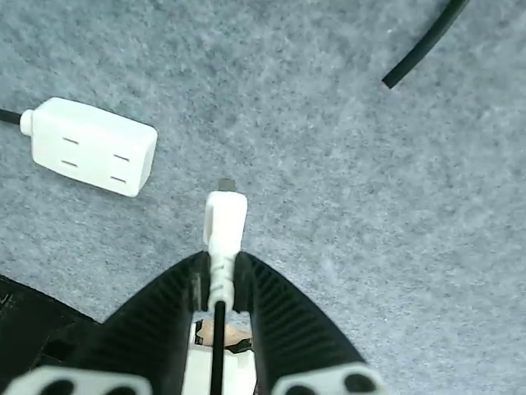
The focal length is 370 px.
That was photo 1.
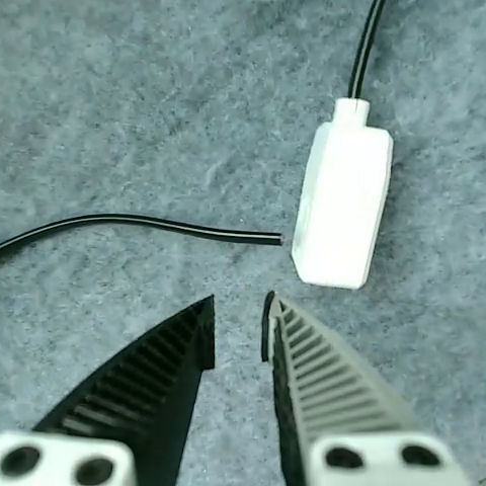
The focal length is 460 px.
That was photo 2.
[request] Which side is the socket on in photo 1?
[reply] left
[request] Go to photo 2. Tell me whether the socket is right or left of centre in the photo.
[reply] right
